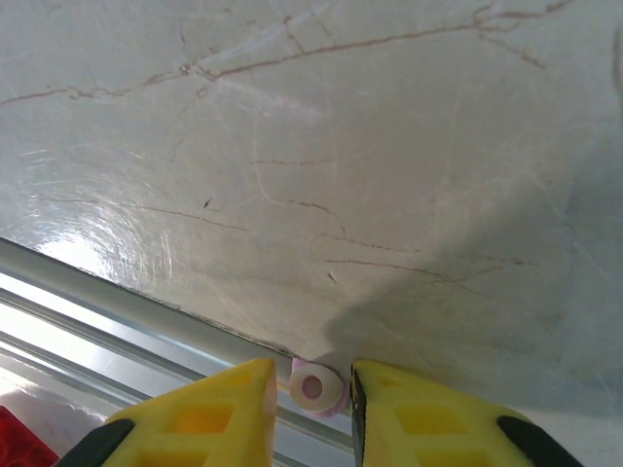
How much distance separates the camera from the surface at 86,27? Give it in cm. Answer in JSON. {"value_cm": 6.3}
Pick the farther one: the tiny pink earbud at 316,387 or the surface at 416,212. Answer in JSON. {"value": "tiny pink earbud at 316,387"}
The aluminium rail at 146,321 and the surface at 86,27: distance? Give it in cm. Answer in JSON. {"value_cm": 7.5}
